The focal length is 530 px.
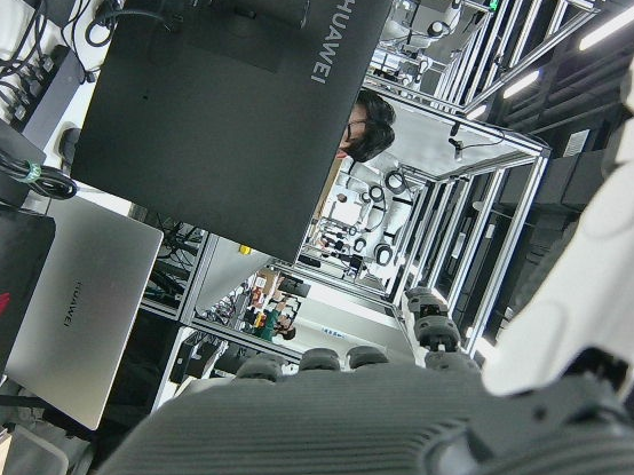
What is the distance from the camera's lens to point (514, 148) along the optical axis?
90.45 inches

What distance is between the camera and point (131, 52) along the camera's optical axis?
0.67 m

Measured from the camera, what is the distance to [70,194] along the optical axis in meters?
0.71

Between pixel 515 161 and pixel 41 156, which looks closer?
pixel 41 156

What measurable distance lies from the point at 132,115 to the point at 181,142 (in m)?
0.07

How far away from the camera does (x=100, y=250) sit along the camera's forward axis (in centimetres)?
81.0

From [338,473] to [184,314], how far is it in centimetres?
220.5

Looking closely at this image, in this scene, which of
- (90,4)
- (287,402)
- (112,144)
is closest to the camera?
(287,402)

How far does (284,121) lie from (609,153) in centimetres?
57.0

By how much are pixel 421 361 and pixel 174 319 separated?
6.966ft

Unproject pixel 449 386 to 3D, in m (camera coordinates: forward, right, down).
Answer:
(0.089, 0.022, 0.025)

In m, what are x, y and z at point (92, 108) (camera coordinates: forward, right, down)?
(0.676, -0.283, -0.163)

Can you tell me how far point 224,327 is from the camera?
2.27m

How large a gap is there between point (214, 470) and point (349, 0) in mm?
640

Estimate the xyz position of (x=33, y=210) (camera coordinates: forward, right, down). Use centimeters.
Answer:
(79.8, -42.1, -4.1)

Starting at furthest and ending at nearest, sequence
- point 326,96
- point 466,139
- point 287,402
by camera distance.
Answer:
point 466,139
point 326,96
point 287,402

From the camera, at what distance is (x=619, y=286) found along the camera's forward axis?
0.241 ft

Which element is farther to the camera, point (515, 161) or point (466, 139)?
point (515, 161)

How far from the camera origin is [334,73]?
63.0cm

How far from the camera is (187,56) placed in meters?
0.65

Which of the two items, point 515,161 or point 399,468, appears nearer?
point 399,468

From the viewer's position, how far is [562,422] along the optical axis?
0.223ft

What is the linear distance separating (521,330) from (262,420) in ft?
0.14
